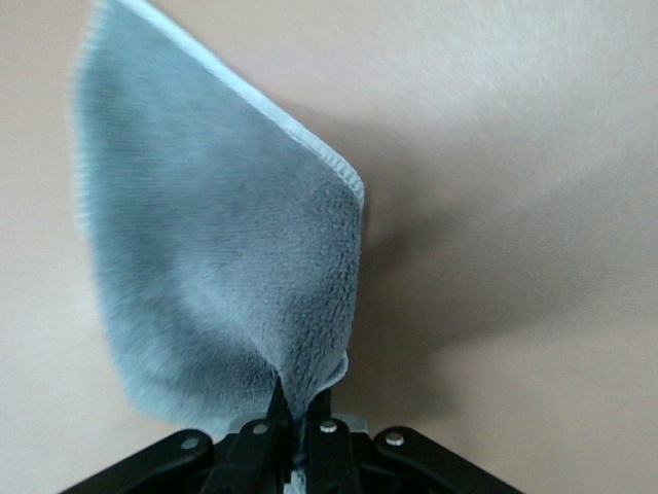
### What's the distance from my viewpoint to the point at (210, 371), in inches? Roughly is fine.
7 in

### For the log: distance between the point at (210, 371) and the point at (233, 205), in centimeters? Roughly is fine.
7 cm

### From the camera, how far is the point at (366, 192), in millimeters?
157 mm

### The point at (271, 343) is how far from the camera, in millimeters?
147 mm

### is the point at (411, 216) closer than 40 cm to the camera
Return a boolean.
true

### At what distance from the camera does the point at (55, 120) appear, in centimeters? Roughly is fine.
18 cm

